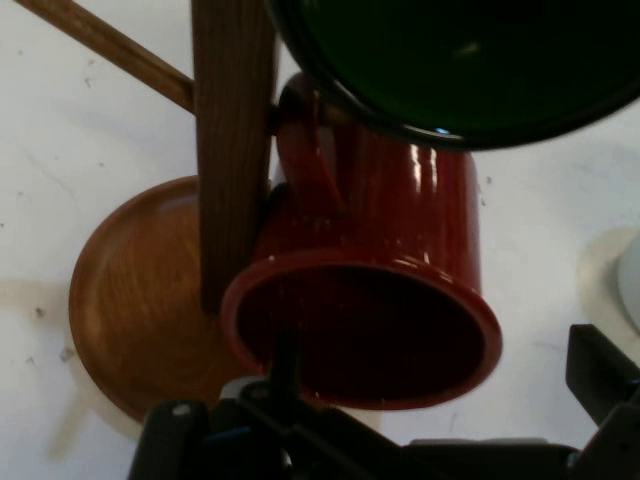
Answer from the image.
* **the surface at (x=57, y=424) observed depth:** 0.27 metres
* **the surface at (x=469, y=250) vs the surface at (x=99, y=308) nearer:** The surface at (x=469, y=250)
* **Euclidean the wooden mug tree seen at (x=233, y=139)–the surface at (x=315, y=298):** 0.11 metres
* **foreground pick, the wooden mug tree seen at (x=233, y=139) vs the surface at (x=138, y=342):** The wooden mug tree seen at (x=233, y=139)
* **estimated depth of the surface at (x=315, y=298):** 0.28 metres
